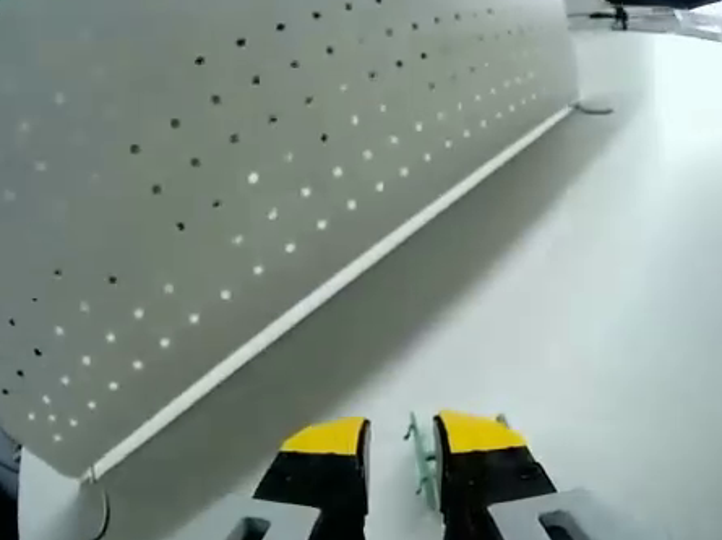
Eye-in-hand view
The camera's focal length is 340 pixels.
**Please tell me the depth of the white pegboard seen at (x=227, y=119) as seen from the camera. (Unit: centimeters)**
It's about 16.8 centimeters away.

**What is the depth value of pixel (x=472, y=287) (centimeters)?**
I'd say 20.3 centimeters.

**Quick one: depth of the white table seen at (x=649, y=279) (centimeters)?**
Approximately 14.9 centimeters.

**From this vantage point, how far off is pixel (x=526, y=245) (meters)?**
It's about 0.213 meters away.

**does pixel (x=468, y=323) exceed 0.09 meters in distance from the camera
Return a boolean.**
true

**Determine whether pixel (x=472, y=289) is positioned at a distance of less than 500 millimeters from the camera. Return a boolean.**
true

